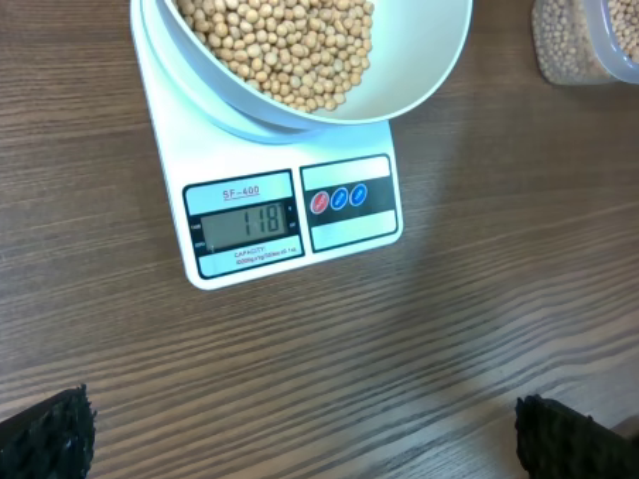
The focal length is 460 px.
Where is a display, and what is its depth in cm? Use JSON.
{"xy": [241, 226], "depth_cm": 27.3}
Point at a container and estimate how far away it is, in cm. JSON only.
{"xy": [584, 58], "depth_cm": 35.6}
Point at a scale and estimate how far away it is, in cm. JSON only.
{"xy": [284, 192], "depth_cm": 28.2}
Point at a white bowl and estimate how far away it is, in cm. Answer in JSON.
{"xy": [420, 28], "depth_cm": 26.0}
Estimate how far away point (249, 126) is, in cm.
25.3
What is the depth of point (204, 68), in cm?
20.0
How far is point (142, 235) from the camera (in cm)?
26.7
